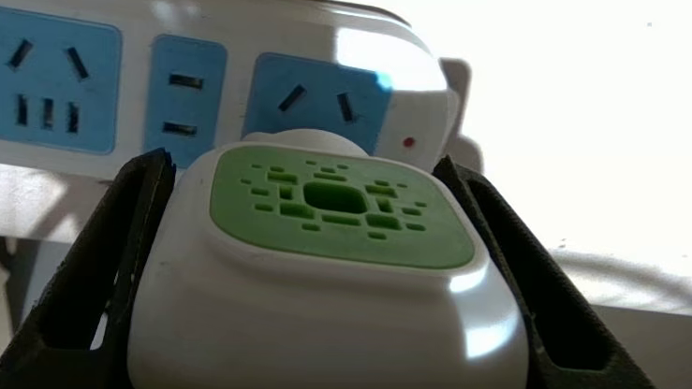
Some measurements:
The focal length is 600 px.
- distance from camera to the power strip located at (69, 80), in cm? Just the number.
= 12.5
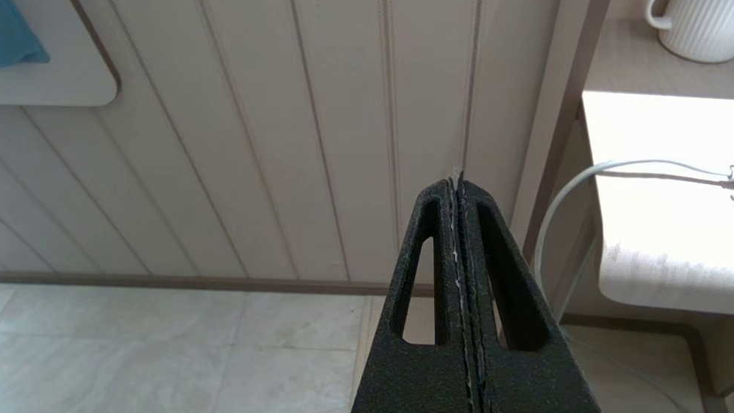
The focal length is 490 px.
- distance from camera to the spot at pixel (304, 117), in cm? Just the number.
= 72.1
